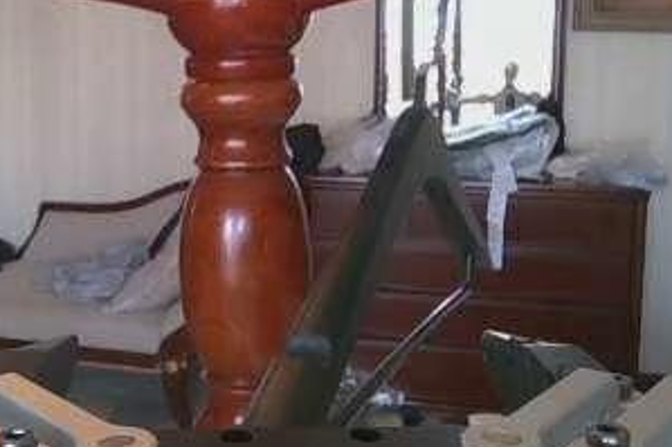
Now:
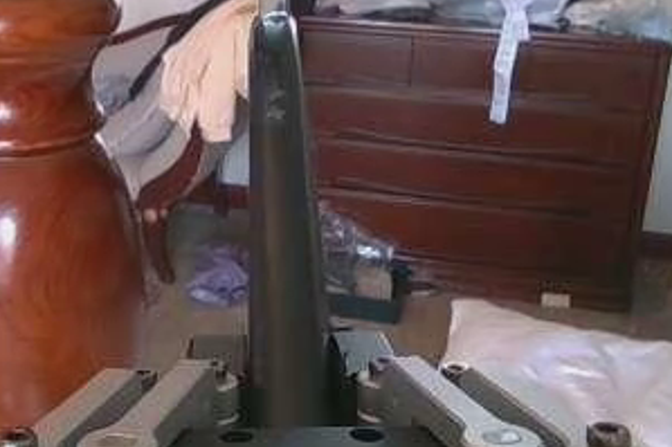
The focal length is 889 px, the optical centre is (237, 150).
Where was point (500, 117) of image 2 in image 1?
[496, 264]
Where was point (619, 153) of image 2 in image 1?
[609, 294]
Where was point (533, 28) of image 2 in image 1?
[520, 180]
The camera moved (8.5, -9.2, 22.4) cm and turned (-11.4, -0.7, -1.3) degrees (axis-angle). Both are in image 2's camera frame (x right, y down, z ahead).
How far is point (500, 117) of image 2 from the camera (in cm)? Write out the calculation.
Same point in image 1: (496, 264)
Lens distortion: small
With the camera's turn undone = (496, 264) rotated by (11.4, 0.7, 1.3) degrees = (506, 92)
Shift in y = 92 − 117 = -25 px
Pixels from centre = 92 − 150 = -58 px
Depth = (focal length × move down − pixels from centre × move ahead) / shift = (889 × (-9.2) − (-58) × 22.4) / (-25) = (-8178.8 − (-1299.2)) / (-25) = -6879.6 / (-25) = 275.2 cm
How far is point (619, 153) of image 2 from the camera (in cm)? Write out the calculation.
Same point in image 1: (609, 294)
Lens distortion: small
With the camera's turn undone = (609, 294) rotated by (11.4, 0.7, 1.3) degrees = (616, 125)
Shift in y = 125 − 153 = -28 px
Pixels from centre = 125 − 150 = -25 px
Depth = (focal length × move down − pixels from centre × move ahead) / shift = (889 × (-9.2) − (-25) × 22.4) / (-28) = (-8178.8 − (-560)) / (-28) = -7618.8 / (-28) = 272.1 cm
